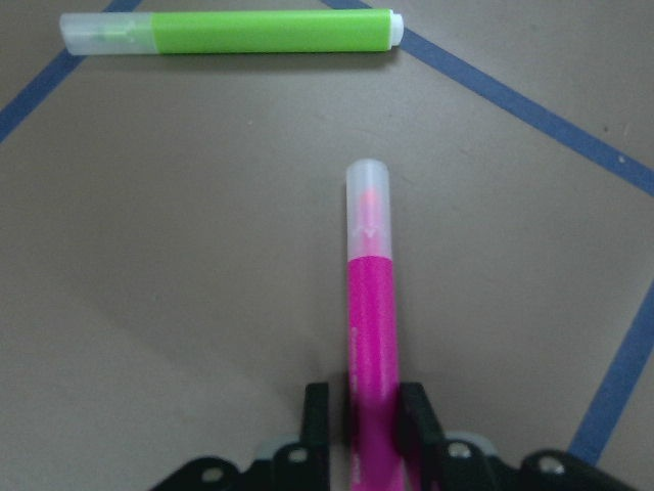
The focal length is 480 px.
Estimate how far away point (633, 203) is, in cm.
17.9
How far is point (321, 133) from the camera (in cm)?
18.7
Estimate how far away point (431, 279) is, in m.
0.171
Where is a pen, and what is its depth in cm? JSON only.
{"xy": [373, 337], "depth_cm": 15.4}
